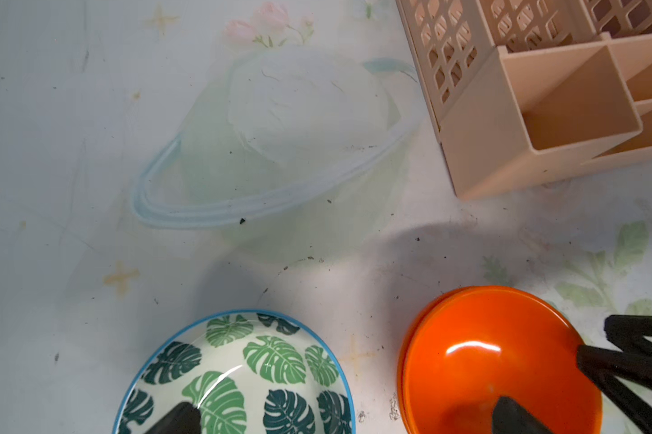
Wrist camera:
the leaf bowl at pixel (247, 364) lateral side - left
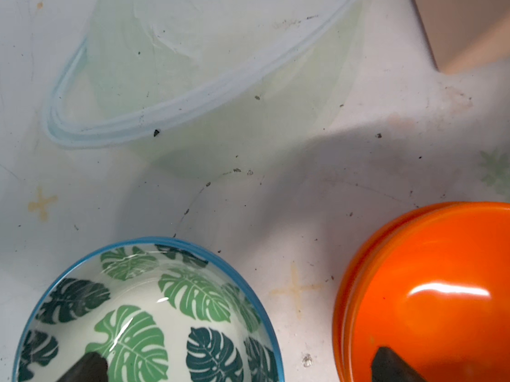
the orange bowl at pixel (501, 302) lateral side - right
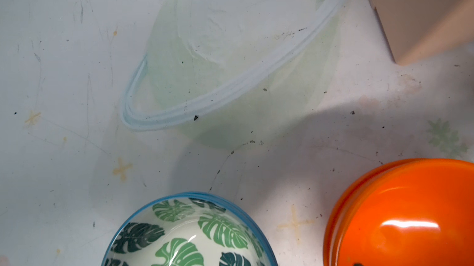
the orange bowl at pixel (446, 230) lateral side - right
